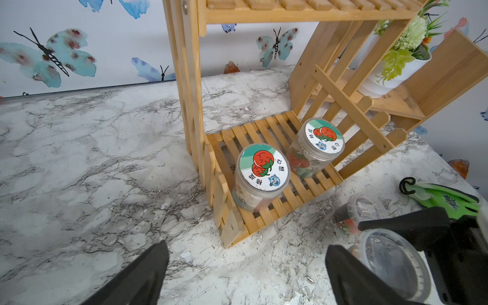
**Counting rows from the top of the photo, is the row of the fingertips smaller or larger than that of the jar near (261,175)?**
Larger

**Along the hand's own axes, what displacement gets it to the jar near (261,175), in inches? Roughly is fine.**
Right by 1 in; down by 2 in; forward by 6 in

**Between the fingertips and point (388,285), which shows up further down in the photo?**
Point (388,285)

